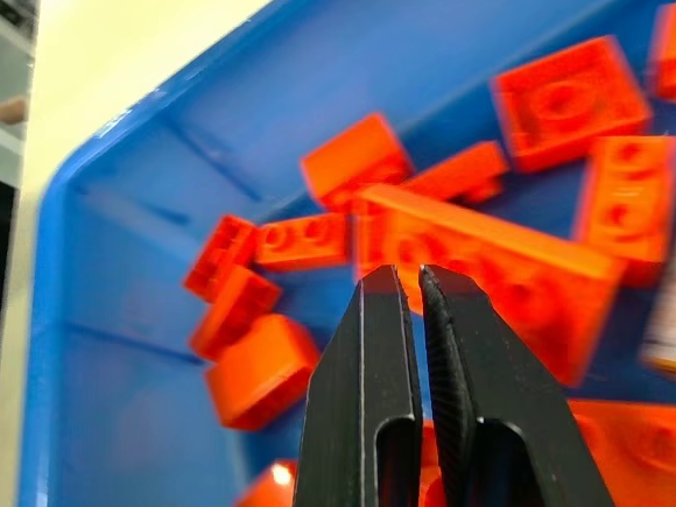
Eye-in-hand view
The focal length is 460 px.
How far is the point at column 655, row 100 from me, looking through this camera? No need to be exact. About 14cm
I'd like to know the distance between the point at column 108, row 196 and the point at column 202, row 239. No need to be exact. About 4cm
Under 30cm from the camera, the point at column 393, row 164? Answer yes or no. Yes
